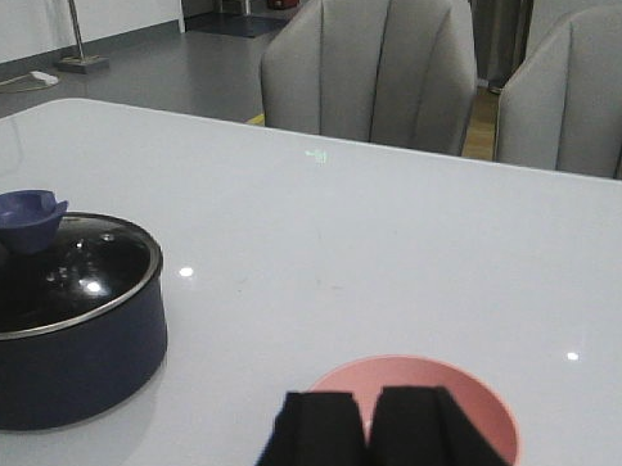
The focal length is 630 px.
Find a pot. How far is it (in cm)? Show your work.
Location: (62, 358)
Edge pixels: (56, 235), (56, 426)
Span in pixels = 426 - 235 = 191 px
Actual span ≈ 13.3 cm
Distance from the camera = focal length * actual span / span in pixels = 630 * 13.3 / 191 = 43.9 cm
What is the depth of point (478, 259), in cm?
66.0
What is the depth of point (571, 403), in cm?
47.6
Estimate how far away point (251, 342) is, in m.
0.531
